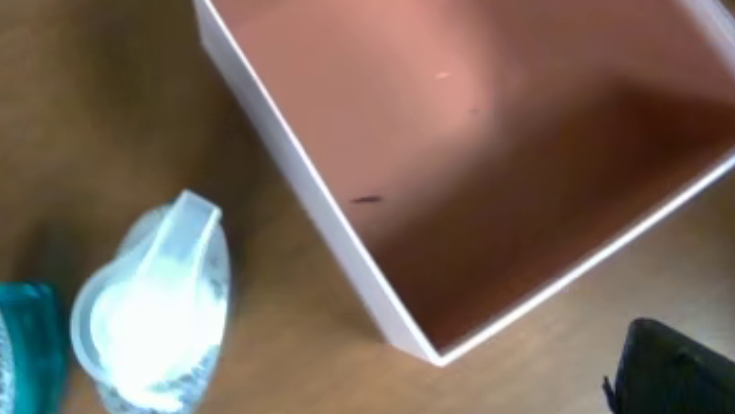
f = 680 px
Q: Distance from the end of the fingers to the container @ column 505, row 85, please. In metres, please.
A: The distance separating the container @ column 505, row 85 from the fingertips is 0.317 m.
